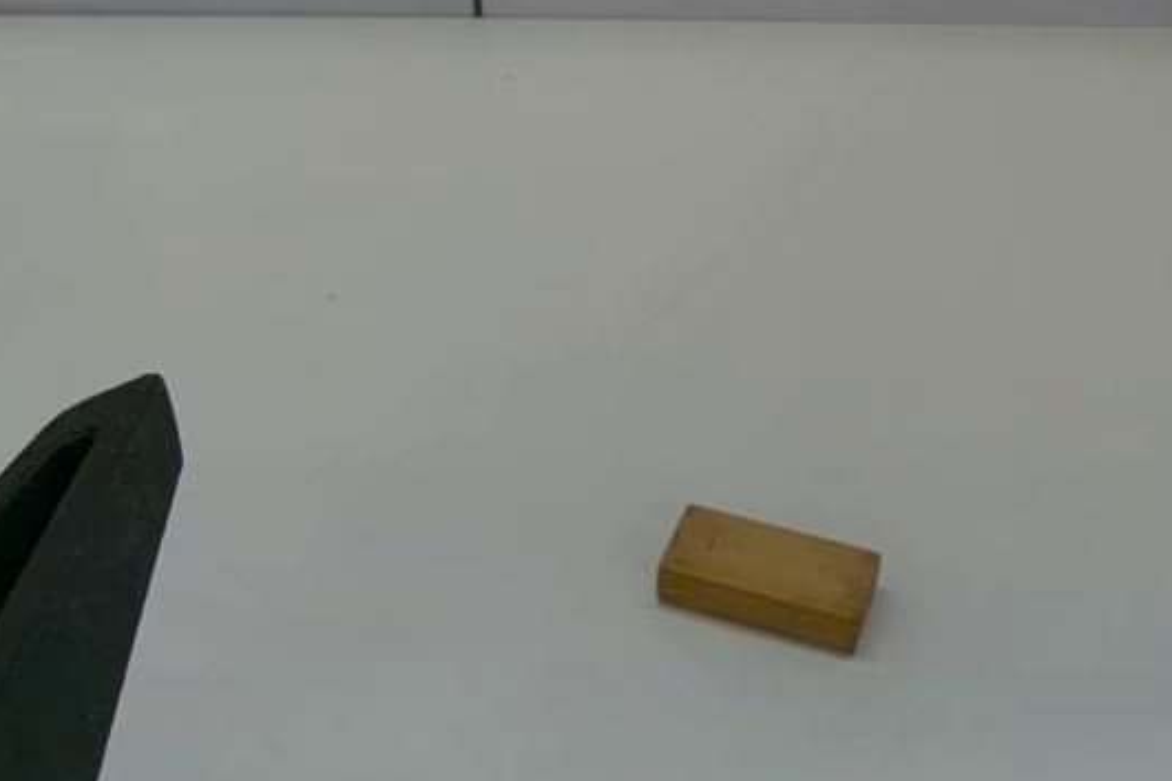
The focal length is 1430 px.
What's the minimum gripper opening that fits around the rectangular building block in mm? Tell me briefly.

The breadth of the rectangular building block is about 28 millimetres.

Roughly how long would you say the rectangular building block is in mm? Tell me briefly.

The longest side of the rectangular building block is approximately 56 millimetres.

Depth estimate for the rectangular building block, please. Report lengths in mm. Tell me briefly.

The rectangular building block is at a depth of 371 millimetres.

